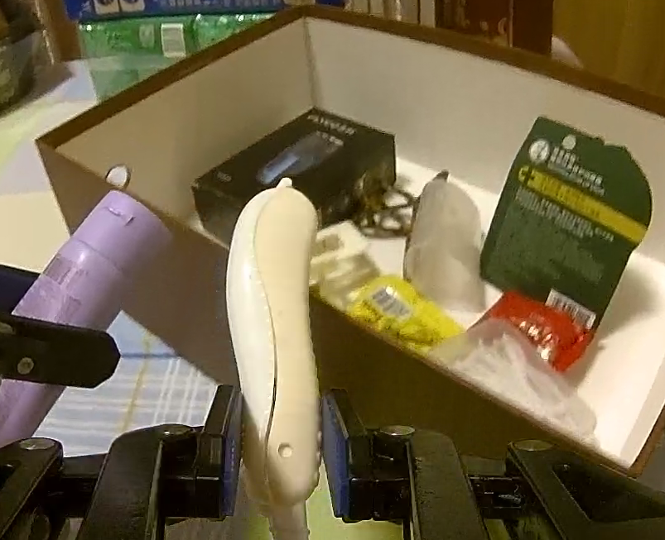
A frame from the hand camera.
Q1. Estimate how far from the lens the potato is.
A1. Potato not visible.

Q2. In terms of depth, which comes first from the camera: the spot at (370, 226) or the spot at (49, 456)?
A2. The spot at (49, 456).

